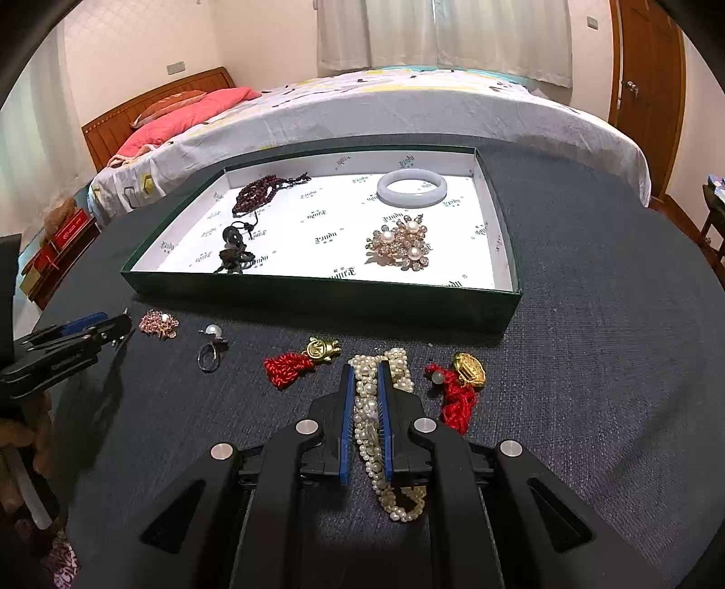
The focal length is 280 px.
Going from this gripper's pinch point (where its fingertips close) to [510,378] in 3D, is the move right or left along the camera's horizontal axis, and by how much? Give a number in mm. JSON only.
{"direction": "right", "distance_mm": 73}

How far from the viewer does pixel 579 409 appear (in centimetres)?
10.6

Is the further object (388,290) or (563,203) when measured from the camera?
(563,203)

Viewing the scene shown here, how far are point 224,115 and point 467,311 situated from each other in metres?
1.292

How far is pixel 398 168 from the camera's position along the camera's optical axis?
0.278 metres

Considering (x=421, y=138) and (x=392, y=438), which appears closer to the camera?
(x=392, y=438)

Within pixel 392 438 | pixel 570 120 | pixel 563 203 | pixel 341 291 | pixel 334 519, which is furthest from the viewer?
pixel 570 120

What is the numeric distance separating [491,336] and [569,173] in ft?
1.169

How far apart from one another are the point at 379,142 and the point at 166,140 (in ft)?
3.494

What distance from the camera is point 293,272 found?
19.7 centimetres

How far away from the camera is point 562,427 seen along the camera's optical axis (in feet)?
0.336

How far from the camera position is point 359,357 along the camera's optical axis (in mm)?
137

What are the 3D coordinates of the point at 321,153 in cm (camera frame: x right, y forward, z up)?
(-5.2, 28.5, 17.3)

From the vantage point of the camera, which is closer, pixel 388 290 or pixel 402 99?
pixel 388 290

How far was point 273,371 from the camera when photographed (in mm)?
138

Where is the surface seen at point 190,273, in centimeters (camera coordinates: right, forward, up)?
(-11.7, 15.9, 2.0)

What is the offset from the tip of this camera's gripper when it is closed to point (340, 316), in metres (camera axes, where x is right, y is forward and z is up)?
(-0.016, 0.030, 0.029)

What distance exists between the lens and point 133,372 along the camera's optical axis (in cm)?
15.5

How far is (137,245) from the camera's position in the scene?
0.292 m

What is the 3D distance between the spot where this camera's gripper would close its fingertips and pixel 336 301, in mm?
45

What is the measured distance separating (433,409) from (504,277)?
0.279ft

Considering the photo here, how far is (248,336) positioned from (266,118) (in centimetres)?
55.9

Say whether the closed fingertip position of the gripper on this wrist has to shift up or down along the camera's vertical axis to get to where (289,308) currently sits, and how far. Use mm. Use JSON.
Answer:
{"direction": "up", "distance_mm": 34}

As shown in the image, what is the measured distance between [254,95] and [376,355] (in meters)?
1.814

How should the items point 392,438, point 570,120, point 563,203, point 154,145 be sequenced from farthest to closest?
point 154,145 → point 570,120 → point 563,203 → point 392,438

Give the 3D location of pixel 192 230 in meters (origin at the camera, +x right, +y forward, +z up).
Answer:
(-0.206, 0.275, 0.087)

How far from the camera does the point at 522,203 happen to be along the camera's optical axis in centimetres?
23.2
